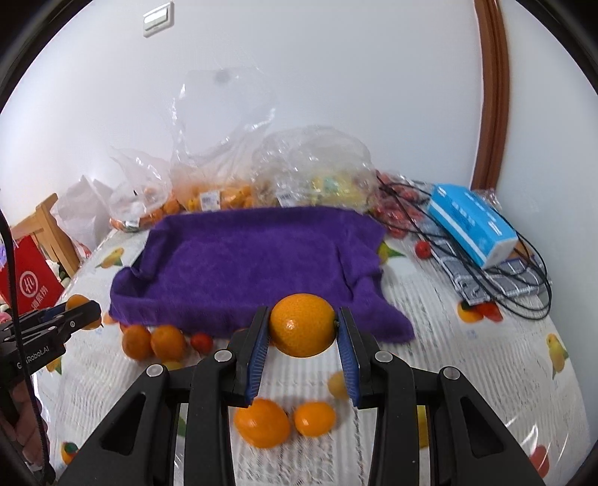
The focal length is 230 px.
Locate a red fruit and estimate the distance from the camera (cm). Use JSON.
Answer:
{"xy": [202, 341], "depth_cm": 20.4}

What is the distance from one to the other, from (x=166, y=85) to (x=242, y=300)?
0.533 metres

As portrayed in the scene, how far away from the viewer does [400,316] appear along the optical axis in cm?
21.7

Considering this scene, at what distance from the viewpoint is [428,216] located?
1.166 ft

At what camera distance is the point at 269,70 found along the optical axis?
36.8 cm

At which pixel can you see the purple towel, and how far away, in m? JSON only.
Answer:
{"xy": [254, 262], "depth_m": 0.318}

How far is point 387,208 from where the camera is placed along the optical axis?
367 mm

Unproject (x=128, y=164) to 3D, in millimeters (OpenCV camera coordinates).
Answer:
(-326, -168, 312)

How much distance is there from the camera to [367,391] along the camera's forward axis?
0.206 feet

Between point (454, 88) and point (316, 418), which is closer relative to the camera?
point (316, 418)

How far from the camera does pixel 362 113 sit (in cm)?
42.3

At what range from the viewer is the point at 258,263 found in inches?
12.45

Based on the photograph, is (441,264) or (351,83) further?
(351,83)

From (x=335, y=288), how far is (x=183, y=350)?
186mm

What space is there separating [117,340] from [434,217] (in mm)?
524

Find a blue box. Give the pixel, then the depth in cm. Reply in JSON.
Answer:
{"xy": [473, 228], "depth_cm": 26.8}

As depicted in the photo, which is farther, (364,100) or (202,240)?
(364,100)

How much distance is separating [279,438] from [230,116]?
466 mm

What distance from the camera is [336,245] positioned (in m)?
0.332

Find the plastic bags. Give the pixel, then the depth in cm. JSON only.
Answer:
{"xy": [232, 180], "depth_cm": 40.4}

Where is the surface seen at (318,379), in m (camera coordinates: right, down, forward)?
(0.014, 0.116, 0.192)
